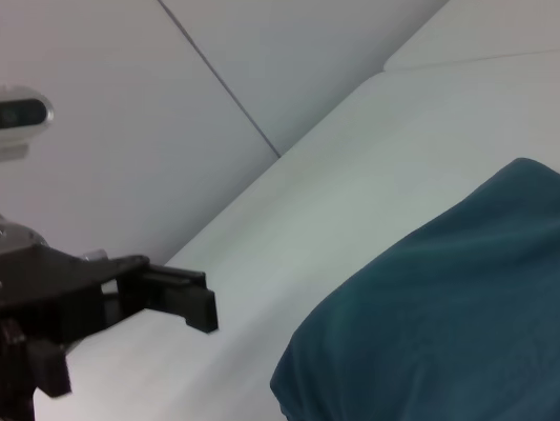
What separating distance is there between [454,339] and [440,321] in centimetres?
1.8

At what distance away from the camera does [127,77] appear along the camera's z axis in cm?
80.8

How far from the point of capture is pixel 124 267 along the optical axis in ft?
1.182

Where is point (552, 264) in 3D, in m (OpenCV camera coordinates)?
(0.158, 0.031, 0.367)

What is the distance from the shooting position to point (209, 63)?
0.840 metres

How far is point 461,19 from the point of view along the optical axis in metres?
0.803

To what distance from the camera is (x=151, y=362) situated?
614 millimetres

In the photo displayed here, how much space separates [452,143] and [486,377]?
28.0cm

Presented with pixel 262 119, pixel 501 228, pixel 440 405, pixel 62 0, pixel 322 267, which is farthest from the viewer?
pixel 262 119

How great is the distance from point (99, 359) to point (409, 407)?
45.4 cm

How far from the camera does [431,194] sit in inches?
20.53

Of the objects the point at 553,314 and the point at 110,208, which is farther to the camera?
the point at 110,208

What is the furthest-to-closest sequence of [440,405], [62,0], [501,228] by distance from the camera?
[62,0] > [501,228] > [440,405]

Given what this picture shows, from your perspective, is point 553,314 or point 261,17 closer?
point 553,314

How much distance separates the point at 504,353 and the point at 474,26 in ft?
1.719

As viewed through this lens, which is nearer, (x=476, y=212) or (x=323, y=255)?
(x=476, y=212)

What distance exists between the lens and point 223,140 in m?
0.866

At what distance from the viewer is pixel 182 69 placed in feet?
2.718

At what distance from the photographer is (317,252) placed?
0.572 metres

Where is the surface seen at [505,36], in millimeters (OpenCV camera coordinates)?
(239, -184, 673)

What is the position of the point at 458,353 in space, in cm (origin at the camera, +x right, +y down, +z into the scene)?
(10.0, 8.0, 35.4)

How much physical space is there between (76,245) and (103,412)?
11.42 inches

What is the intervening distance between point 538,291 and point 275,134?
1.887 ft
